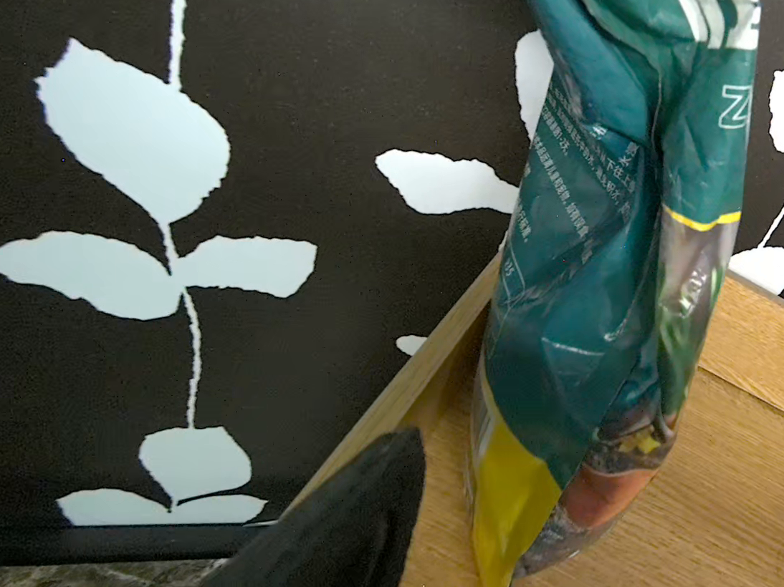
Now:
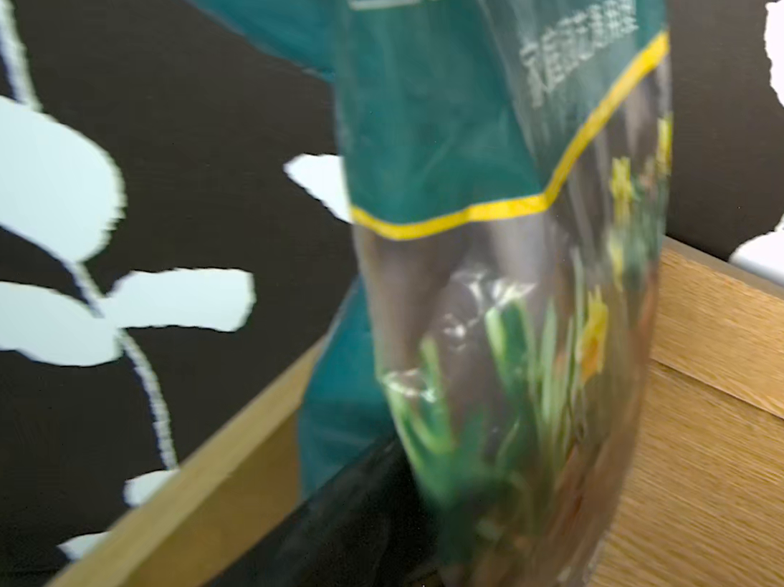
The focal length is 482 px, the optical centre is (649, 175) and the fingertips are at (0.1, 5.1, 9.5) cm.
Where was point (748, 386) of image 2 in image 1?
[733, 368]
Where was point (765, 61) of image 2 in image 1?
[768, 114]
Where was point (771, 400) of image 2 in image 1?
[750, 381]
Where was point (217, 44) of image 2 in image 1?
[349, 52]
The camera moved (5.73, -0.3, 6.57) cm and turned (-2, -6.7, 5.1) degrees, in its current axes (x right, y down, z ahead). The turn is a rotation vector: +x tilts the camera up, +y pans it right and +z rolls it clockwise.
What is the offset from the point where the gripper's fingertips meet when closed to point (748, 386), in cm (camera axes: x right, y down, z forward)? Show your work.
Match in image 1: (733, 368)
Lens distortion: small
With the camera's turn undone = (733, 368) rotated by (2, 6.7, -5.1) degrees = (808, 343)
Disparity in x = 808 − 748 = 60 px
Pixels from centre = 808 − 649 = 159 px
Depth = (focal length × move right − pixels from centre × move ahead) ÷ disparity = (482 × 5.73 − 159 × 6.57) ÷ 60 = (2761.86 − 1044.63) ÷ 60 = 1717.23 ÷ 60 = 28.6 cm
Right of the camera ≈ 5.9 cm
Down from the camera ≈ 11.7 cm
From the fingertips = (right, down, depth) − fingertips = (5.9, 11.7, 28.6) − (0.1, 5.1, 9.5) = (5.8, 6.6, 19.1) cm
Is that point where the fingertips would close? no
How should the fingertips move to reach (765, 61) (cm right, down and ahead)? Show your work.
Match in image 1: (768, 114)
Lens distortion: small
With the camera's turn undone = (768, 114) rotated by (2, 6.7, -5.1) degrees = (824, 81)
Disparity in x = 824 − 765 = 59 px
Pixels from centre = 824 − 649 = 175 px
Depth = (focal length × move right − pixels from centre × move ahead) ÷ disparity = (482 × 5.73 − 175 × 6.57) ÷ 59 = (2761.86 − 1149.75) ÷ 59 = 1612.11 ÷ 59 = 27.3 cm
Right of the camera ≈ 6.6 cm
Down from the camera ≈ -6.1 cm
From the fingertips = (right, down, depth) − fingertips = (6.6, -6.1, 27.3) − (0.1, 5.1, 9.5) = (6.5, -11.2, 17.8) cm
Is that point where the fingertips would close? no
